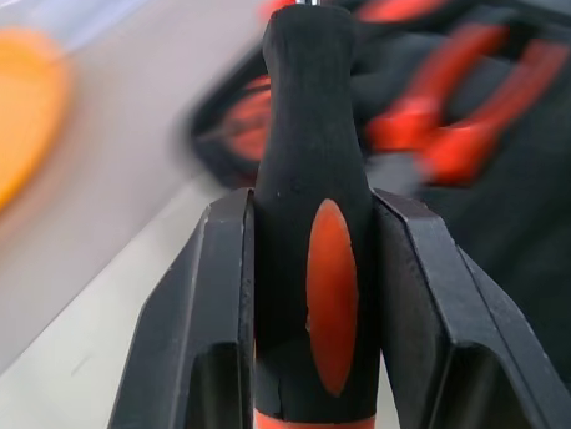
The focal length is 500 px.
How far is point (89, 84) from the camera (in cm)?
33.2
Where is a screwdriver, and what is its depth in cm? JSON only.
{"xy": [316, 334], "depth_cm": 7.6}
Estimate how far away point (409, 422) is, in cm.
6.8
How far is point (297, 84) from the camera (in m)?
0.09
